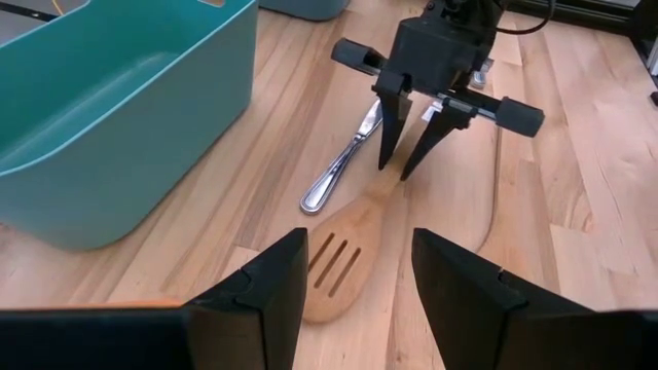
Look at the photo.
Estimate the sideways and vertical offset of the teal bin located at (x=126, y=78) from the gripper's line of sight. left: 238 mm, up: 45 mm
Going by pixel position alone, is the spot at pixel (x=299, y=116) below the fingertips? no
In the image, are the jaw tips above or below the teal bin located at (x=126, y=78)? below
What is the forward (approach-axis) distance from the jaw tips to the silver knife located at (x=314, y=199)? 179 mm
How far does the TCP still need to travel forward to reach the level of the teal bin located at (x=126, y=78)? 287 mm
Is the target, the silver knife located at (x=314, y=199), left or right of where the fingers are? left
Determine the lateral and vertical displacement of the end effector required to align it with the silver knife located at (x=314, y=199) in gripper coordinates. left: 26 mm, down: 56 mm
